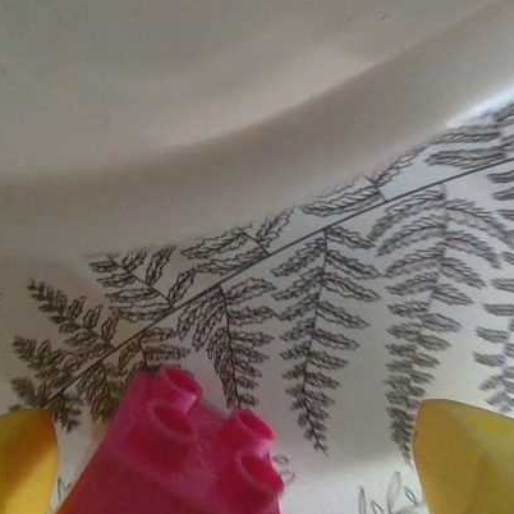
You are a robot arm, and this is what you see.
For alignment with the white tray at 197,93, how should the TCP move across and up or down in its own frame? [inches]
Left: 0.3 in; up: 2.2 in
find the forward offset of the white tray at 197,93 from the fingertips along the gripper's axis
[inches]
Approx. 1.1 in
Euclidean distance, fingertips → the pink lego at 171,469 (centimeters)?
Approx. 2.2 cm
